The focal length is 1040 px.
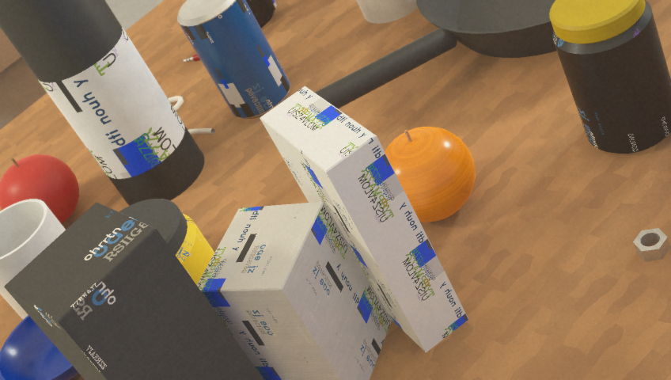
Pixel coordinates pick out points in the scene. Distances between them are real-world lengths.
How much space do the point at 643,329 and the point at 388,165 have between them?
189 millimetres

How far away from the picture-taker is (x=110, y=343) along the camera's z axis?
592 mm

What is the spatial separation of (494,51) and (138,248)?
0.443 meters

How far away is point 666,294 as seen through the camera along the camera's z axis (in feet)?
2.154

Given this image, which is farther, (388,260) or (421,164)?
(421,164)

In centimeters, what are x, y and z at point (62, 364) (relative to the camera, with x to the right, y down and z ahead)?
(-22.4, 14.3, 85.4)

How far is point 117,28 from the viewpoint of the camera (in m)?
0.915

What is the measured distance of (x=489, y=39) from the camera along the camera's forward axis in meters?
0.897

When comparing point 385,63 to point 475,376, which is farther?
point 385,63

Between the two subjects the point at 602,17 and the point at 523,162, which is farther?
the point at 523,162

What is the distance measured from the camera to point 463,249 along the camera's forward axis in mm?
764

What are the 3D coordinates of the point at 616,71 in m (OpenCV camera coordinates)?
(0.193, -0.081, 0.715)

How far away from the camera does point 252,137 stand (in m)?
1.007

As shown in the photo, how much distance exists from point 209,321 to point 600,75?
31.7 centimetres

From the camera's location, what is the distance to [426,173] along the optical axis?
756 millimetres

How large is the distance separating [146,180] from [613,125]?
43.5cm

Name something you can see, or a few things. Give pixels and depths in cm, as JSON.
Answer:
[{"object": "can", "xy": [235, 55], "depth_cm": 98.3}]

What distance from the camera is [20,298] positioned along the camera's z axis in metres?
0.603
